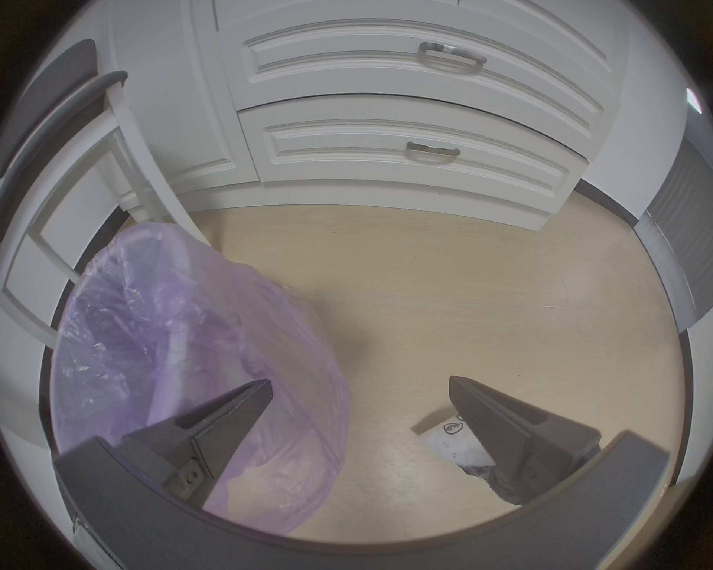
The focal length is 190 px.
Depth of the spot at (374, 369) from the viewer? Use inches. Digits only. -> 11.0
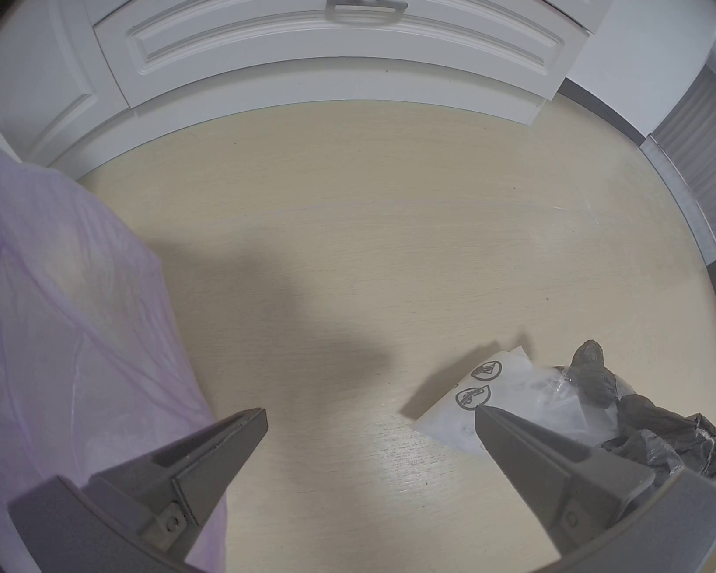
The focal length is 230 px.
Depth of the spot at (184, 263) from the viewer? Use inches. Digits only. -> 8.3
